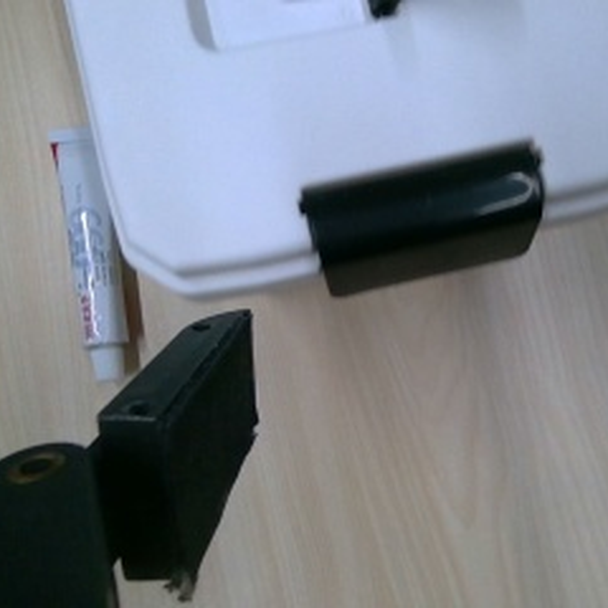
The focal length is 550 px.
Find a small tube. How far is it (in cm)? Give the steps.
Pixel: (89, 254)
Edges: (72, 130), (115, 377)
Apparent size = sqrt((115 - 72)**2 + (377 - 130)**2) = 251 px
Actual size ~ 13.3 cm
Depth = focal length * actual size / apparent size = 550 * 13.3 / 251 = 29.1 cm
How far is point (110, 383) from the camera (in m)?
0.29
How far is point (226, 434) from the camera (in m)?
0.09
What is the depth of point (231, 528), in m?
0.29
